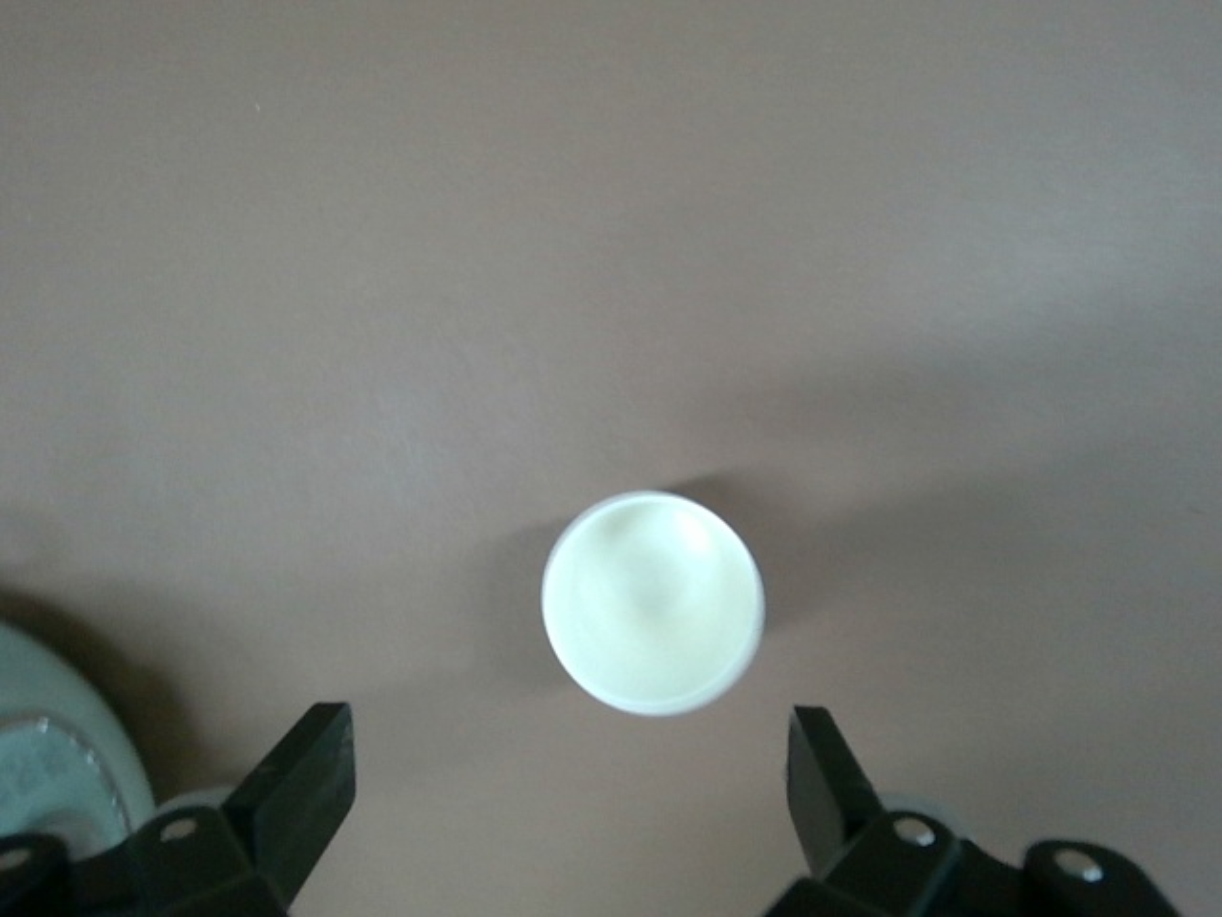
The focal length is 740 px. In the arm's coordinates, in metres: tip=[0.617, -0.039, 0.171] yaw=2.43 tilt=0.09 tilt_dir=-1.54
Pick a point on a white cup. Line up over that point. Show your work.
White cup: pixel (652, 583)
Spot straight below the gripper: (617, 594)
Error right in the picture ~ 0.016 m
Error up in the picture ~ 0.004 m
Picture right, in the arm's axes = (cos(yaw), sin(yaw)) = (cos(2.43), sin(2.43)) = (-0.757, 0.653)
Picture up, in the arm's axes = (-sin(yaw), cos(yaw)) = (-0.653, -0.757)
Move = error right * picture right + error up * picture up = 0.016 * (-0.757, 0.653) + 0.004 * (-0.653, -0.757) = (-0.015, 0.007) m
Goal = tip + move = (0.617, -0.039) + (-0.015, 0.007) = (0.602, -0.032) m
Distance to move = sqrt((-0.015)**2 + 0.007**2) = 0.017 m
Lined up before moving (within 0.02 m)? 0.017 < 0.02, so yes
